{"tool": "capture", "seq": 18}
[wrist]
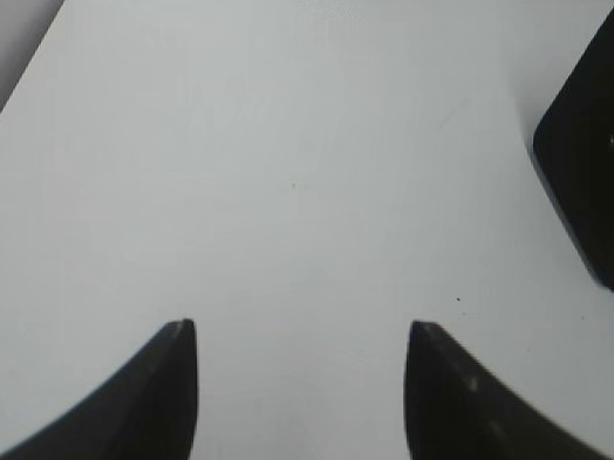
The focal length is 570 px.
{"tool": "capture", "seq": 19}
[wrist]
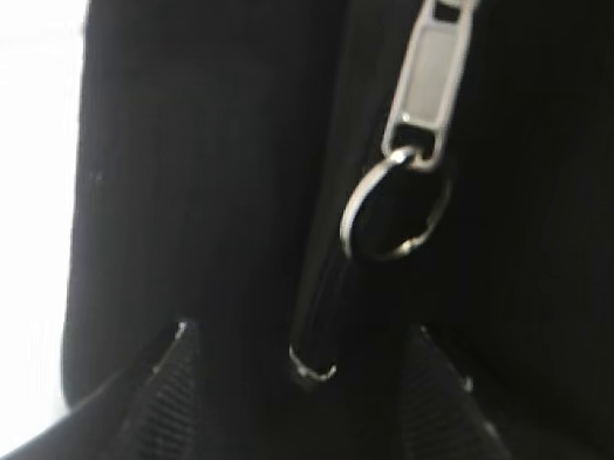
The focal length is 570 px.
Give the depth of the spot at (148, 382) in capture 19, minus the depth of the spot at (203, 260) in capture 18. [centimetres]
-33.0
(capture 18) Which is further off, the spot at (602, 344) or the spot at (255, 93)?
spot at (255, 93)
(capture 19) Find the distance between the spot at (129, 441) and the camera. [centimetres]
7.7
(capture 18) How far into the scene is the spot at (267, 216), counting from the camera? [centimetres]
44.8
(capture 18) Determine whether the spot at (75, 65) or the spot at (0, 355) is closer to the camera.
spot at (0, 355)
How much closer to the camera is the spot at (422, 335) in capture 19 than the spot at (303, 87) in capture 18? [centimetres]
44.6
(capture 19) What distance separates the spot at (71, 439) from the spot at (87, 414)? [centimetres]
0.7
